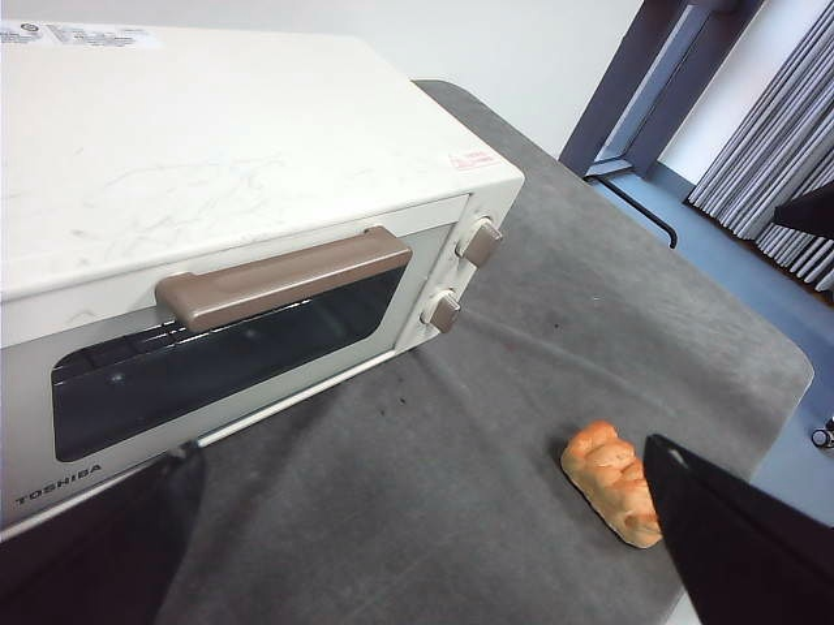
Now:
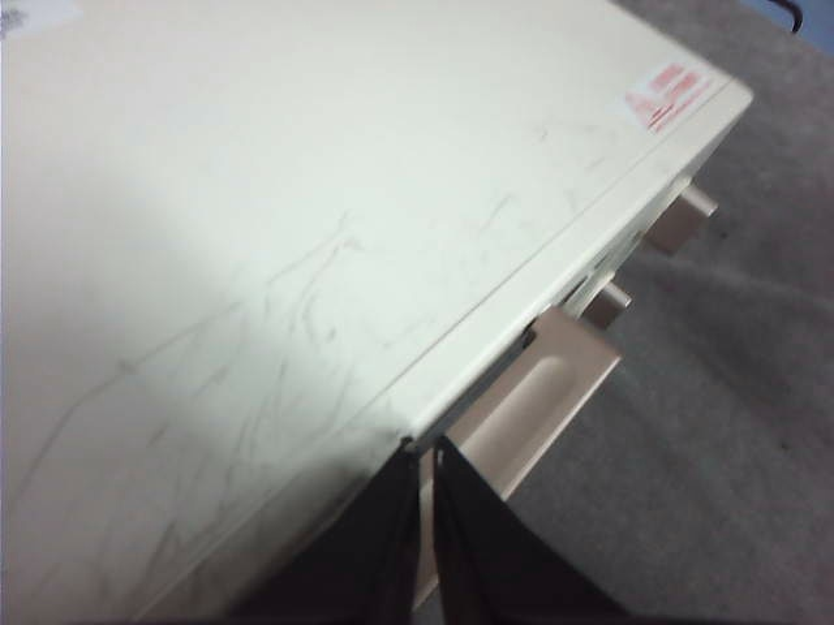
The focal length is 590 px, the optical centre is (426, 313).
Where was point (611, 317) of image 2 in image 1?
[451, 322]
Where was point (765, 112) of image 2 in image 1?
[603, 262]
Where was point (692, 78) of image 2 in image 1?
[489, 158]
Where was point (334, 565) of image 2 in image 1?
on the gripper
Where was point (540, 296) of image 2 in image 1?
[371, 207]
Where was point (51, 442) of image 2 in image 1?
[118, 178]
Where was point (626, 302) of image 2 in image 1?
[457, 308]
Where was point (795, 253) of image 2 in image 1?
[607, 347]
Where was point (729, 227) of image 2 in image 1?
[560, 320]
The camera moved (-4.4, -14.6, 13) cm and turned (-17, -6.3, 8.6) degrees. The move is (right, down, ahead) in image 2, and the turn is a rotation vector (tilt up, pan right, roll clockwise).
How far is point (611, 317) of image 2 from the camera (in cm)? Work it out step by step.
Match in image 1: (451, 322)
Lens distortion: small
Without the rotation = (451, 322) rotated by (17, 6.3, -8.6) degrees = (507, 133)
Parallax in y = 133 - 317 = -184 px
Pixels from centre = 133 - 313 = -180 px
Depth = (focal length × move down - pixels from centre × move ahead) / parallax = (590 × (-14.6) - (-180) × 13) / (-184) = (-8614 - (-2340)) / (-184) = -6274 / (-184) = 34.1 cm
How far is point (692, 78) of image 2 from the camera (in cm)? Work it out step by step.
Match in image 1: (489, 158)
Lens distortion: small
Without the rotation = (489, 158) rotated by (17, 6.3, -8.6) degrees = (527, -71)
Parallax in x = 527 - 692 = -165 px
Pixels from centre = 527 - 426 = 101 px
Depth = (focal length × move right - pixels from centre × move ahead) / parallax = (590 × (-4.4) - 101 × 13) / (-165) = (-2596 - 1313) / (-165) = -3909 / (-165) = 23.7 cm
